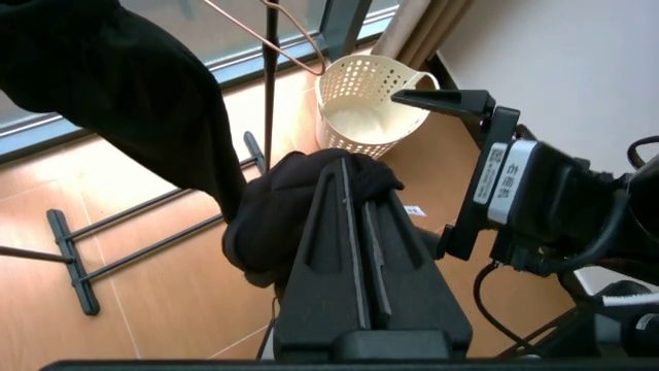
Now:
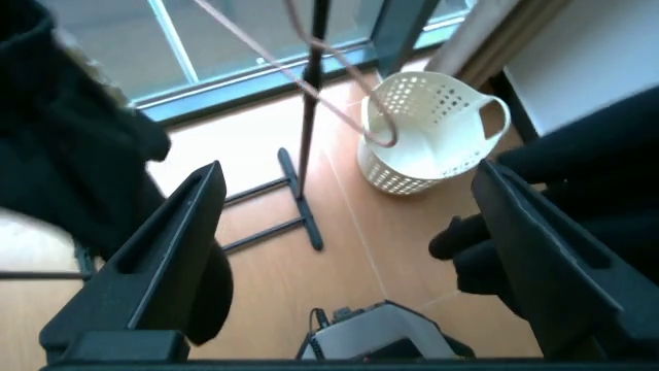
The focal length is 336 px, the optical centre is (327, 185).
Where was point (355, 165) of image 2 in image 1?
[315, 143]
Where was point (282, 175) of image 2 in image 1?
[250, 156]
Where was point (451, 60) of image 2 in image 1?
[390, 45]
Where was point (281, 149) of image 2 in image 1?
[247, 133]
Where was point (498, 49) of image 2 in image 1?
[428, 34]
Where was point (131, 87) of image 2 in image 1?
hidden
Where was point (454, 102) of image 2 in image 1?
[395, 80]
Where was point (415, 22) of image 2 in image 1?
[356, 13]
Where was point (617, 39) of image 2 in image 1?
[517, 22]
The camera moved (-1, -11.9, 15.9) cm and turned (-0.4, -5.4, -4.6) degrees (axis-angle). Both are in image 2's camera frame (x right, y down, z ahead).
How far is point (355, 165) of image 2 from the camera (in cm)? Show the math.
Same point in image 1: (315, 143)
Lens distortion: small
Without the rotation = (315, 143) rotated by (0.4, 5.4, 4.6) degrees = (350, 141)
Shift in y = 141 - 165 = -24 px
Pixels from centre = 141 - 185 = -44 px
Depth = (focal length * move down - pixels from centre * move ahead) / shift = (336 * (-11.9) - (-44) * 15.9) / (-24) = (-3998.4 - (-699.6)) / (-24) = -3298.8 / (-24) = 137.5 cm
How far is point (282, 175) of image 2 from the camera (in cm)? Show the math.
Same point in image 1: (250, 156)
Lens distortion: small
Without the rotation = (250, 156) rotated by (0.4, 5.4, 4.6) degrees = (285, 149)
Shift in y = 149 - 175 = -26 px
Pixels from centre = 149 - 185 = -36 px
Depth = (focal length * move down - pixels from centre * move ahead) / shift = (336 * (-11.9) - (-36) * 15.9) / (-26) = (-3998.4 - (-572.4)) / (-26) = -3426 / (-26) = 131.8 cm
